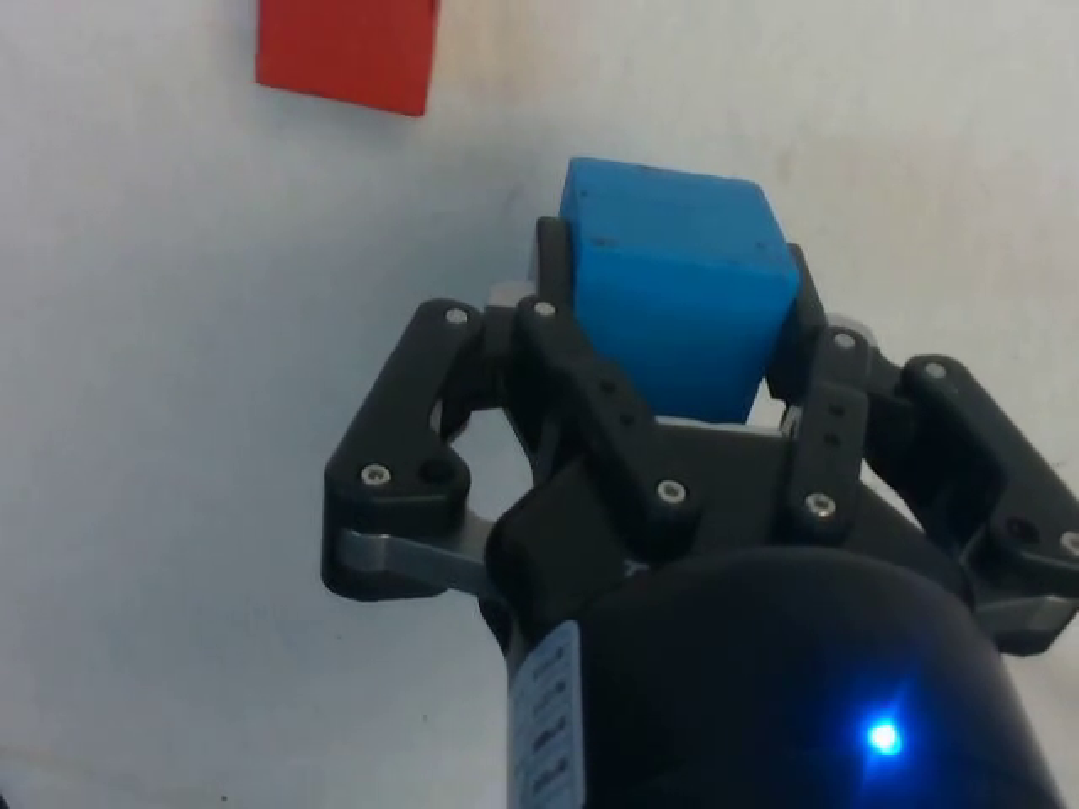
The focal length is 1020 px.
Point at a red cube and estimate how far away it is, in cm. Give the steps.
Position in the image: (349, 51)
Endpoints: (257, 58), (432, 58)
Apparent size = 432 - 257 = 175 px
Physical size ≈ 4.9 cm
Depth = focal length · physical size / apparent size = 1020 · 4.9 / 175 = 28.6 cm
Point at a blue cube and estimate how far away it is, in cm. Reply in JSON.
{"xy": [675, 278], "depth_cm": 20.7}
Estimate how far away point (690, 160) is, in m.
0.363
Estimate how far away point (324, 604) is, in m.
0.483
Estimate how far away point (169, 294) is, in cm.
38.9
